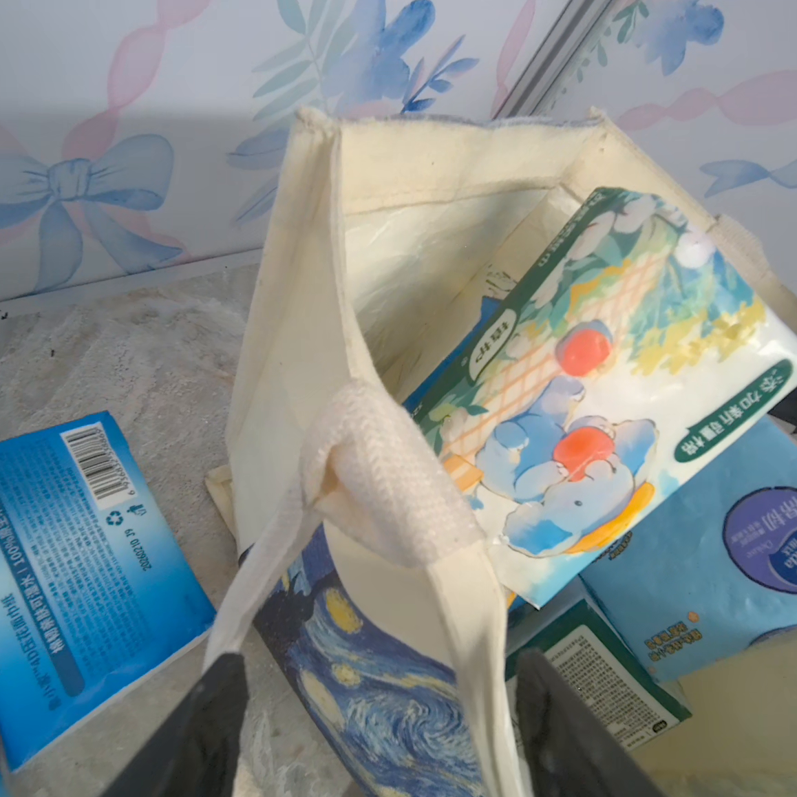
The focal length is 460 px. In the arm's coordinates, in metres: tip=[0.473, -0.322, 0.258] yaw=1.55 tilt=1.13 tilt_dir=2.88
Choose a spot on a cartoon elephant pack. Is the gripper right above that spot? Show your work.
Cartoon elephant pack: at (612, 387)
Where the gripper would land: (203, 721)
Error right in the picture ~ 0.073 m
Error up in the picture ~ 0.077 m
Picture right, in the arm's axes = (cos(yaw), sin(yaw)) = (cos(1.55), sin(1.55)) = (0.021, 1.000)
Picture up, in the arm's axes = (-sin(yaw), cos(yaw)) = (-1.000, 0.021)
Move = error right * picture right + error up * picture up = 0.073 * (0.021, 1.000) + 0.077 * (-1.000, 0.021) = (-0.075, 0.075) m
New position = tip + move = (0.473, -0.322) + (-0.075, 0.075) = (0.398, -0.247) m
Length of the move = sqrt((-0.075)**2 + 0.075**2) = 0.106 m
Lined up (within 0.02 m)? 0.106 >= 0.02, so no
